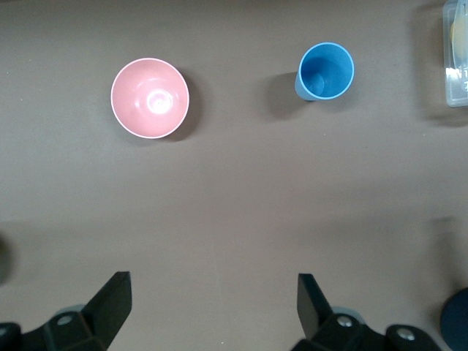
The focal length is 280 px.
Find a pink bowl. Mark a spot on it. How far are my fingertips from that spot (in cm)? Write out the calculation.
Where the fingertips would meet: at (217, 279), depth ≈ 16.4 cm
Pink bowl: at (150, 91), depth ≈ 52.0 cm
Forward = object depth - fingertip depth = 52.0 - 16.4 = 35.6 cm
Right of the fingertips ≈ -14.7 cm
Down from the fingertips ≈ -21.7 cm
Straight-line distance = √(forward² + right² + down²) = √(35.6² + (-14.7)² + (-21.7)²) = 44.2 cm
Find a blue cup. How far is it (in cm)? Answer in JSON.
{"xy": [325, 73], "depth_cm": 49.9}
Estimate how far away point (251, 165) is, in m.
0.543
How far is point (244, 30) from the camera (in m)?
0.516
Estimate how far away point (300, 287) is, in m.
0.140
